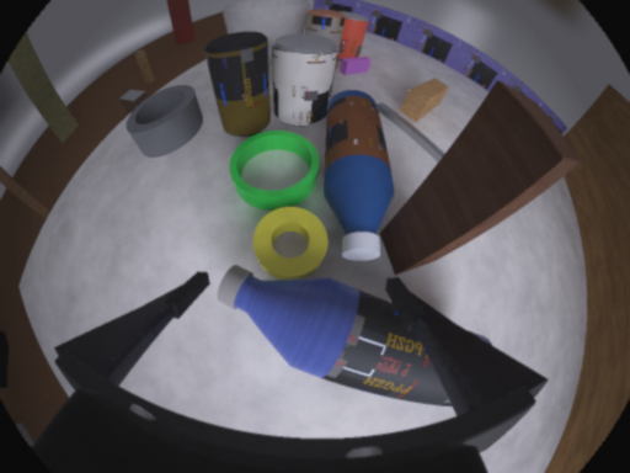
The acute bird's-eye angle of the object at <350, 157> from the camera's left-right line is 87°.
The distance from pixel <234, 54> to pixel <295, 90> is 8.3 cm.
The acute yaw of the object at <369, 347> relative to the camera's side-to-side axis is 23°.
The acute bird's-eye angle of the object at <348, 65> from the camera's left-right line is 36°.
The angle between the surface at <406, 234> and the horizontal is 90°.
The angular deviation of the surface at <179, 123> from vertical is 1°.
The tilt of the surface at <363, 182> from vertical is 62°.
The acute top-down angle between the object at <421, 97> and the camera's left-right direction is 47°.
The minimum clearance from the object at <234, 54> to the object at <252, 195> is 2.5 cm.
